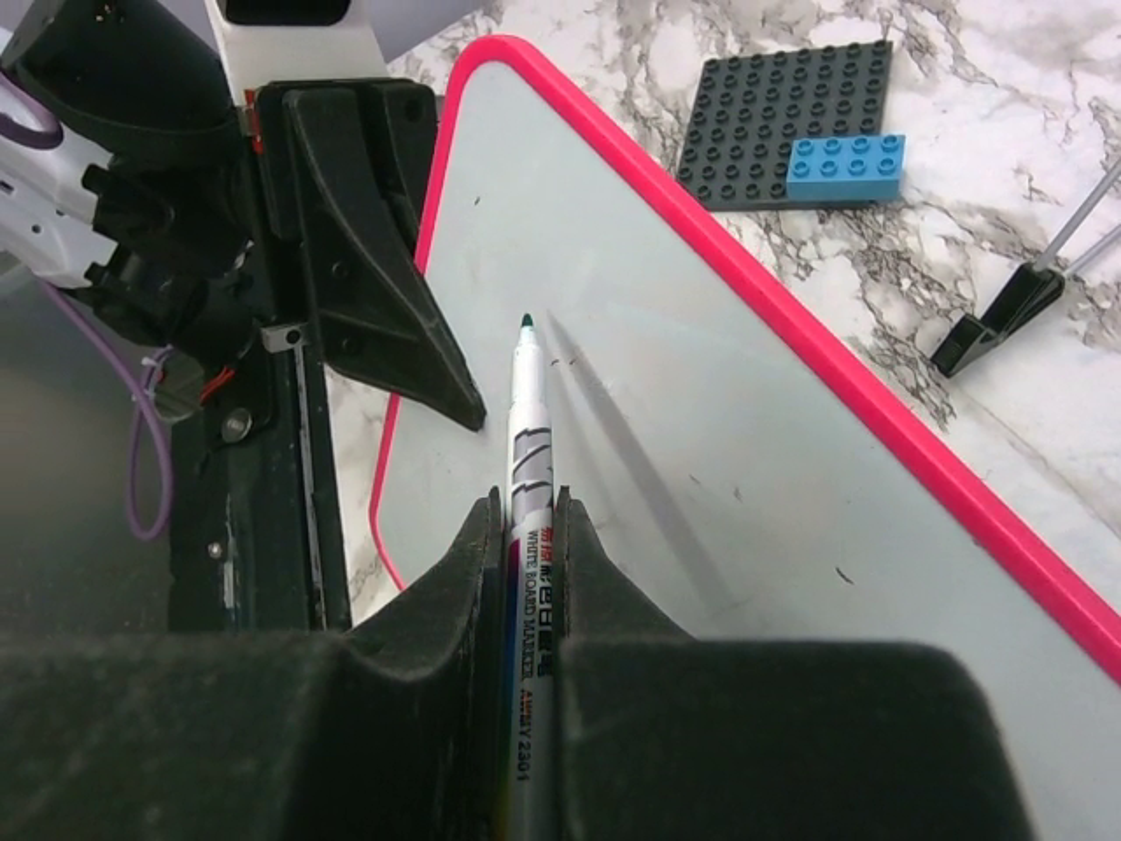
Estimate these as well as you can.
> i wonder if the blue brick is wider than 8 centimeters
no
